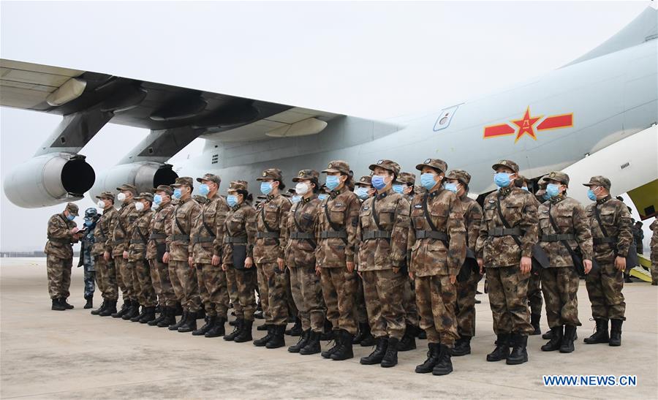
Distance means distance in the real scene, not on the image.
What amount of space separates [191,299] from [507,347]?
4.10 m

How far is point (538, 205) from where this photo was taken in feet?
20.7

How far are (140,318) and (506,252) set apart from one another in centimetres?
552

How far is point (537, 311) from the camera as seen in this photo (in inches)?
288

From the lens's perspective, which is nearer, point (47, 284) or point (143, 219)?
point (143, 219)

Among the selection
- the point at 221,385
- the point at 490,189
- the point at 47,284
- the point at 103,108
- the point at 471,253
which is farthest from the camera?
the point at 47,284

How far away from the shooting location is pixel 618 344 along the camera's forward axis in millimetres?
6395

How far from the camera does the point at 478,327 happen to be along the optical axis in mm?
7906

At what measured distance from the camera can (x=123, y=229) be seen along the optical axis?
31.2 ft

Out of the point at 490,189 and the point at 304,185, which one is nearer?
the point at 304,185

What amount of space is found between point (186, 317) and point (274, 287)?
6.02ft

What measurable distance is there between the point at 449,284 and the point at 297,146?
9899 millimetres

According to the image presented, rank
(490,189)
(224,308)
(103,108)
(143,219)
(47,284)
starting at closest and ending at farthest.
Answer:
(224,308) < (143,219) < (490,189) < (103,108) < (47,284)

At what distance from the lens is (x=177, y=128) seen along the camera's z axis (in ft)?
49.7

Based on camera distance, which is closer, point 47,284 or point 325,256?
point 325,256

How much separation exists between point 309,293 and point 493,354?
6.27 feet

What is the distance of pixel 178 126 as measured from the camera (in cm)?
1510

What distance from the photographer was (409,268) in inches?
219

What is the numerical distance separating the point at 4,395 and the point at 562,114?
8912mm

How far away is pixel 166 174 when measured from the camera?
1455cm

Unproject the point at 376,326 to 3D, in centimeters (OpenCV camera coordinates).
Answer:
(45, 118, 584)

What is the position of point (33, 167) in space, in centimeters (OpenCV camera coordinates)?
(-602, -67, 1277)

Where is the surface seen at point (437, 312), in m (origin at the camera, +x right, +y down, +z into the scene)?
(0.94, 0.98, 5.43)
